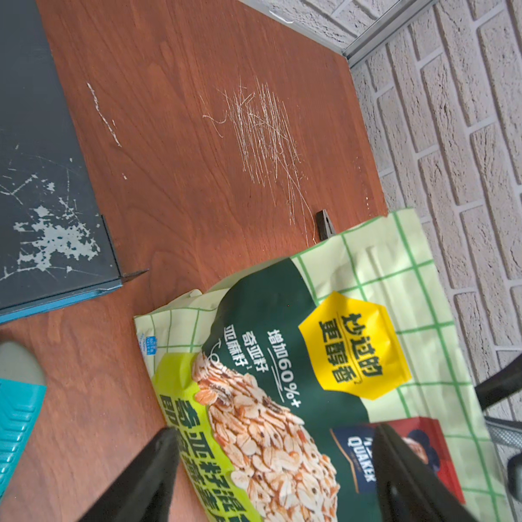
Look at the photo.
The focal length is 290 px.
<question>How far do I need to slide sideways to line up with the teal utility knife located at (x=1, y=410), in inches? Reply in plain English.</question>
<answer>Roughly 6.3 inches to the left for the teal utility knife located at (x=1, y=410).</answer>
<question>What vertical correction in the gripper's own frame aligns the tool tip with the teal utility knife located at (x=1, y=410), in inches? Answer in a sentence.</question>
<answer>The up/down offset of the teal utility knife located at (x=1, y=410) from the tool axis, in the gripper's own frame, is 2.2 inches down.</answer>
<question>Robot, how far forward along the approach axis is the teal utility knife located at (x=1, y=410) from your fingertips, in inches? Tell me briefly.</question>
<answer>Something like 2.2 inches.</answer>
